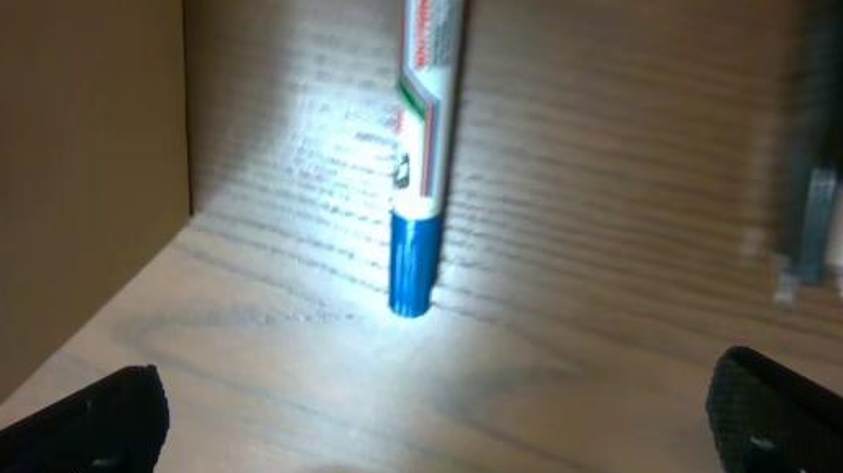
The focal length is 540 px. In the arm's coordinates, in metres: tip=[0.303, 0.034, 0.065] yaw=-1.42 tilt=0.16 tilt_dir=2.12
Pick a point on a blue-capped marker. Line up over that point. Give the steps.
Blue-capped marker: at (414, 268)
Spot straight below the gripper: (459, 203)
Gap right in the picture ≈ -0.012 m
Gap up in the picture ≈ -0.016 m
Picture right, in the arm's axes = (cos(yaw), sin(yaw)) = (cos(-1.42), sin(-1.42)) = (0.150, -0.989)
Picture up, in the arm's axes = (-sin(yaw), cos(yaw)) = (0.989, 0.150)
Move = gap right × picture right + gap up × picture up = -0.012 × (0.150, -0.989) + (-0.016) × (0.989, 0.150) = (-0.018, 0.009) m
Target = tip + move = (0.303, 0.034) + (-0.018, 0.009) = (0.285, 0.043) m
Length of the move = √((-0.018)² + 0.009²) = 0.02012 m
Lined up before the move (within 0.02 m)? 0.02012 ≥ 0.02, so no
